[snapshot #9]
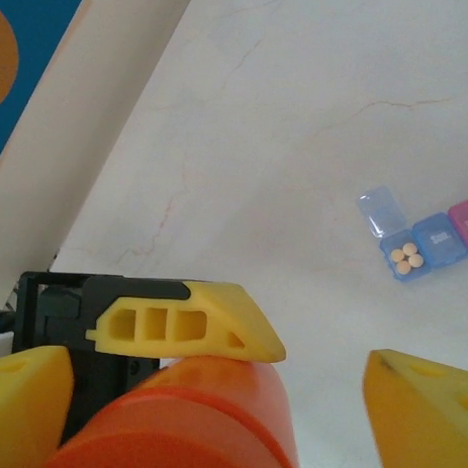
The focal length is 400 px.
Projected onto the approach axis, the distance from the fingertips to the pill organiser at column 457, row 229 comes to 8.0 inches.
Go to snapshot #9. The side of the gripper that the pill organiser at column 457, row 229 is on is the right.
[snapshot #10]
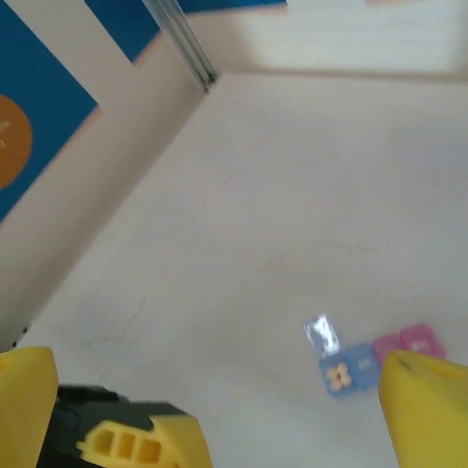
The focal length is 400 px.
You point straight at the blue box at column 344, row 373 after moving 5.2 inches to the right and 9.7 inches down.
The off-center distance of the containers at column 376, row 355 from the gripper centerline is 6.2 inches to the right.
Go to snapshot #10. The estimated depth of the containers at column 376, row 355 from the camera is 15.3 inches.
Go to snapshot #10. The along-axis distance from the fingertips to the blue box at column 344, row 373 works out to 9.0 inches.
